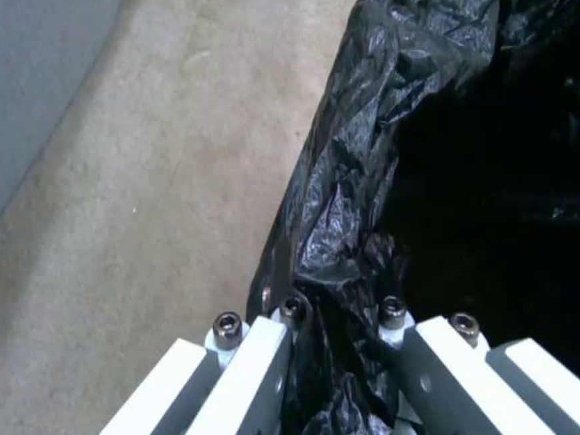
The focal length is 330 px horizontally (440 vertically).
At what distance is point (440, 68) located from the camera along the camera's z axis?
0.12 m

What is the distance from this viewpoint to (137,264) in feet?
1.46

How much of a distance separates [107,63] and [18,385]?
383 mm

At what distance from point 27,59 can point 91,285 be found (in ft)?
0.70

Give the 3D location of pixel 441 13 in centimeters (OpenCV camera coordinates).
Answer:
(6.1, -6.1, 13.1)

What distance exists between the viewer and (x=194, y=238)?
474 millimetres

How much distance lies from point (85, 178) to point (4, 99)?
0.12 metres

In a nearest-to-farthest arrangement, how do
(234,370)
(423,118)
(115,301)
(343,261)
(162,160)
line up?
1. (234,370)
2. (343,261)
3. (423,118)
4. (115,301)
5. (162,160)

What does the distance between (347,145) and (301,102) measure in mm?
522

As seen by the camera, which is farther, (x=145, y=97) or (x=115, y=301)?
(x=145, y=97)

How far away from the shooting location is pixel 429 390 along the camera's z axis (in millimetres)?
79

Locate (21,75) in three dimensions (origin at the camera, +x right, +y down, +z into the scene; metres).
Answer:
(-0.310, -0.123, 0.383)

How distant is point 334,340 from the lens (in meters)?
0.09

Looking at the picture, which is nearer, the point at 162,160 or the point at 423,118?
the point at 423,118

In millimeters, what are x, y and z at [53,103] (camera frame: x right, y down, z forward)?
(-323, -117, 451)

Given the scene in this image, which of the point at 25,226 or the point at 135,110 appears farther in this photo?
the point at 135,110

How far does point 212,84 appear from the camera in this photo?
23.12 inches

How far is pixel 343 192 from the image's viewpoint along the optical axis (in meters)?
0.11

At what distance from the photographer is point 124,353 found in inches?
15.79

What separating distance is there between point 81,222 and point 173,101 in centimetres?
20.4

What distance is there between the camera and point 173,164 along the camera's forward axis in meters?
0.51

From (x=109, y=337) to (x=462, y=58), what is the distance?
0.43 metres

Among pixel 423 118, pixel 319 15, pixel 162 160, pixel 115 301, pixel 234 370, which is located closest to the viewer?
pixel 234 370
